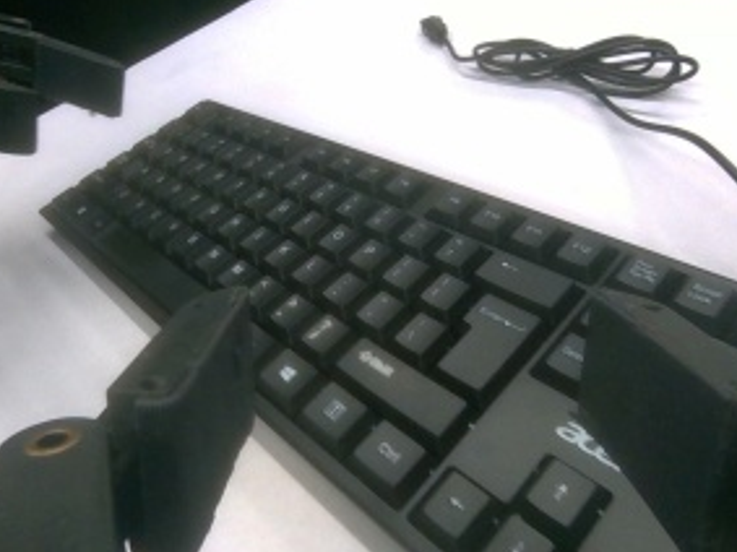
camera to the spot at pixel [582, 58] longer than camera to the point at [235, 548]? yep
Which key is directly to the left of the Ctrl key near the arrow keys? The menu key
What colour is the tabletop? The tabletop is white.
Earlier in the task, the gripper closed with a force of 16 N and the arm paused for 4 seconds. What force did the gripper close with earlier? 16 N
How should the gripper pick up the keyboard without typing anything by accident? Grip it by its outer edges and avoid pressing down on the keys.
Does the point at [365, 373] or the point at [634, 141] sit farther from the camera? the point at [634, 141]
